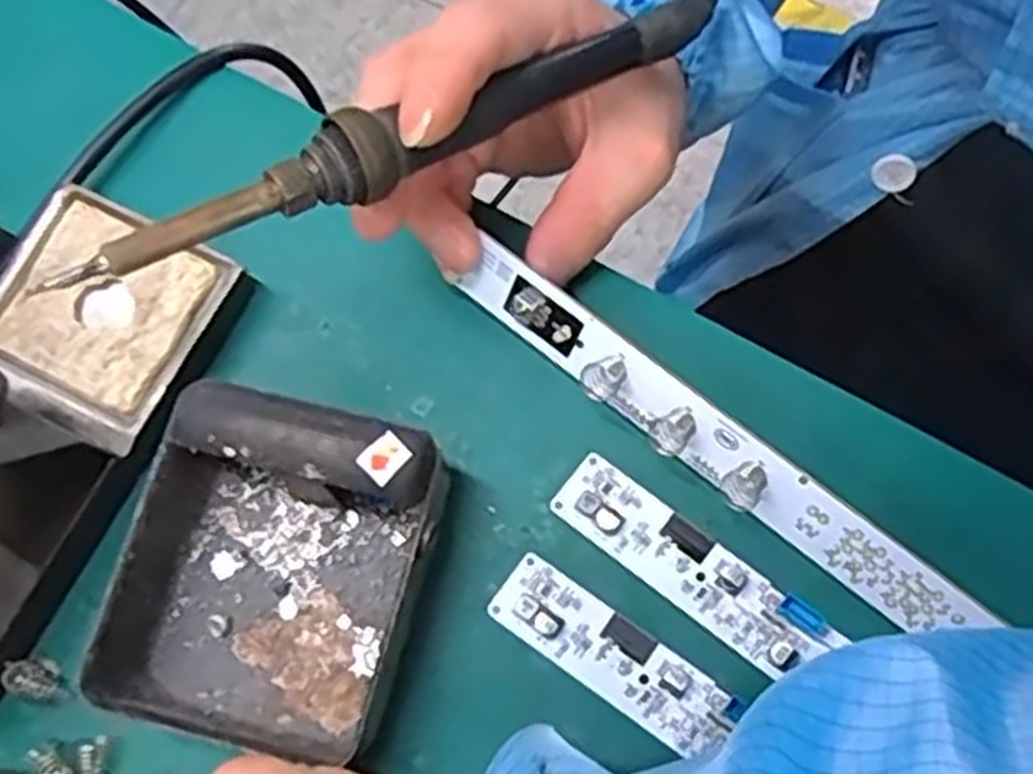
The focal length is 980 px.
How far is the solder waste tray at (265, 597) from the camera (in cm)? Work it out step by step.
Opposite edges: (318, 405), (217, 740)
Real size ≈ 9.8 cm
Apparent size = √((318 − 217)² + (740 − 405)²) = 350 px
Distance from the camera = focal length × real size ÷ apparent size = 980 × 9.8 ÷ 350 = 27.4 cm
